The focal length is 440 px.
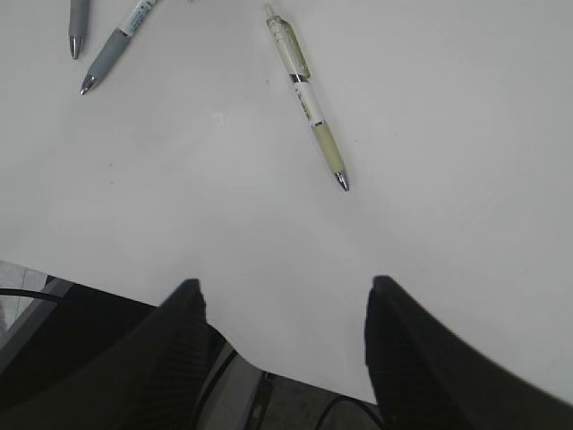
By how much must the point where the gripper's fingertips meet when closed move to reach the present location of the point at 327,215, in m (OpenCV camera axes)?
(0.031, -0.012, 0.218)

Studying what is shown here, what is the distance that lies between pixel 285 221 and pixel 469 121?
0.516 feet

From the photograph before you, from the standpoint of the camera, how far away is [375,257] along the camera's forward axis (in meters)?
0.340

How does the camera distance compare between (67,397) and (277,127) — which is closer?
(67,397)

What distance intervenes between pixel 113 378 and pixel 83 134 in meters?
0.310

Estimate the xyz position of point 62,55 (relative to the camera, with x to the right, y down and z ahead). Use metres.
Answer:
(-0.173, -0.110, 0.339)

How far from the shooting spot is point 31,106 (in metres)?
0.343

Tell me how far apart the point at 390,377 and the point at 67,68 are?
33.8 cm

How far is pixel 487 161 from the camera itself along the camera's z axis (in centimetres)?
33.1

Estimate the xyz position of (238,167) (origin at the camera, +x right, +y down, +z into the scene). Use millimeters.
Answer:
(-38, -23, 340)

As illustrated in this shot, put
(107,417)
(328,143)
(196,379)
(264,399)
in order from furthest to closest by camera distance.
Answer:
(264,399) → (328,143) → (196,379) → (107,417)

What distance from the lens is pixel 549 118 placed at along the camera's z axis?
0.327m

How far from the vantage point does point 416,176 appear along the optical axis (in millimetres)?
334

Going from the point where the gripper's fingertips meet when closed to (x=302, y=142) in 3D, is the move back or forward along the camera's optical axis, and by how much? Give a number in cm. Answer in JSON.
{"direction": "forward", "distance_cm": 21.5}

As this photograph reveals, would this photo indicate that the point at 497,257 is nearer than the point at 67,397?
No

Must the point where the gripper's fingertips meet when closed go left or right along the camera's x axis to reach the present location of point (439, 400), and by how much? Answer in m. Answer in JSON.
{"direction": "right", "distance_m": 0.025}

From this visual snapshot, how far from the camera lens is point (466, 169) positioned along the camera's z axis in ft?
1.090

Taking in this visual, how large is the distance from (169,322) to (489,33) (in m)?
0.324

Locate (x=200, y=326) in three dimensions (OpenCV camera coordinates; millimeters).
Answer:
(-22, 32, 110)

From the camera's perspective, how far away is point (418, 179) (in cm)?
33.4

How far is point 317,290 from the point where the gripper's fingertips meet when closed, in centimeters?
22.9

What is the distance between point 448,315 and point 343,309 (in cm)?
8.0

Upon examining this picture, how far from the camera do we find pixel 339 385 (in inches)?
13.71

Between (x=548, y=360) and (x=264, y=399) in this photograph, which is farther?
(x=264, y=399)

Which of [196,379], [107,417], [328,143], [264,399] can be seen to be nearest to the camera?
[107,417]

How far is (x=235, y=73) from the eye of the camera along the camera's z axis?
335 millimetres

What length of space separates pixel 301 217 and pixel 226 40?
145 mm
